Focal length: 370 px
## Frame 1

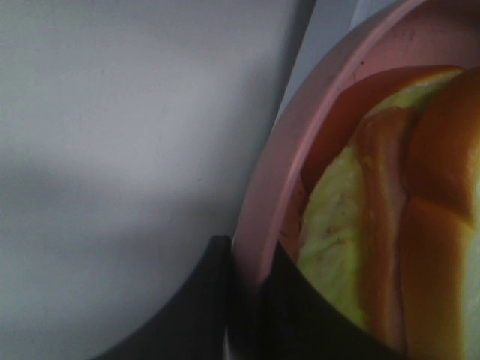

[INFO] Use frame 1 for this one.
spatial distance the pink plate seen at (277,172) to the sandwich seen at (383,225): 1.8 in
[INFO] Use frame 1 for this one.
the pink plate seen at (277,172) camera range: 3.7 in
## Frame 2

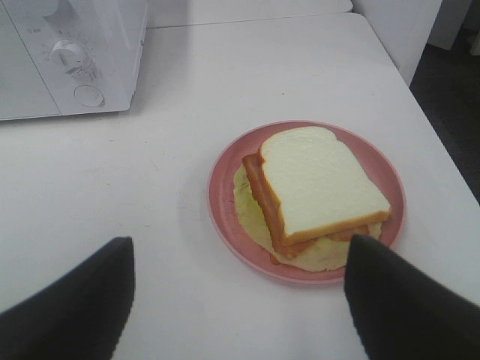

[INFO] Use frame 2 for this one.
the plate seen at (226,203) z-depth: 16.5 in
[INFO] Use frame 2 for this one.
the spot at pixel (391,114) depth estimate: 20.2 in
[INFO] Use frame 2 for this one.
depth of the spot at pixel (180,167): 18.4 in
